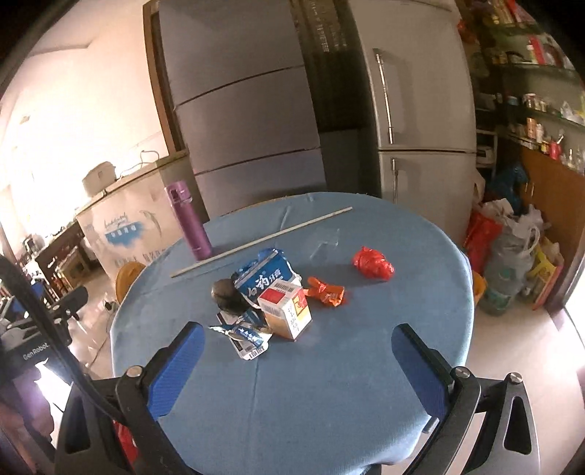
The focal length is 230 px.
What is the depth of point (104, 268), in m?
1.388
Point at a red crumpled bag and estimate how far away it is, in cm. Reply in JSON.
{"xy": [373, 263], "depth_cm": 40.0}
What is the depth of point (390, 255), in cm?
46.2
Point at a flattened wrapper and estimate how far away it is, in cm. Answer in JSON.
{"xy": [243, 342], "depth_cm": 30.6}
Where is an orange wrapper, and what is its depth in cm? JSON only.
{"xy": [327, 291], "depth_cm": 38.5}
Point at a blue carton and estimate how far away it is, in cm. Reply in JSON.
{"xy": [265, 278], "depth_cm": 36.1}
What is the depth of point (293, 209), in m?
0.754
